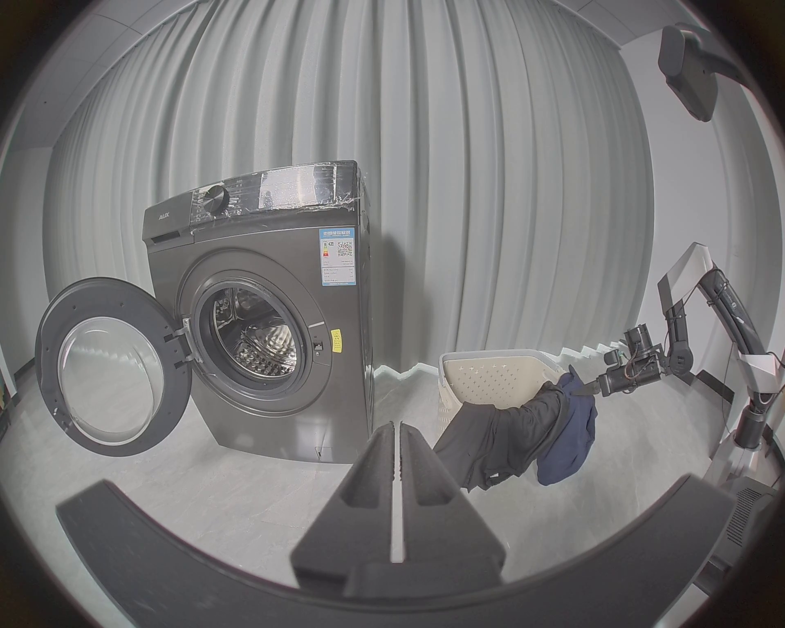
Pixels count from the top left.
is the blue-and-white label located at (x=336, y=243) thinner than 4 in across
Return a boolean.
True

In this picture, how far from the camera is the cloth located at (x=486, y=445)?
41.0 cm

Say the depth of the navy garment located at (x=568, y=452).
41.4 cm

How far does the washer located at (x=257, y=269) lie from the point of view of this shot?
39.8 cm

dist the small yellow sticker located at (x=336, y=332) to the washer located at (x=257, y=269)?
21.9 cm

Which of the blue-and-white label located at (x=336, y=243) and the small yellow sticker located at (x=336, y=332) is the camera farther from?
The small yellow sticker

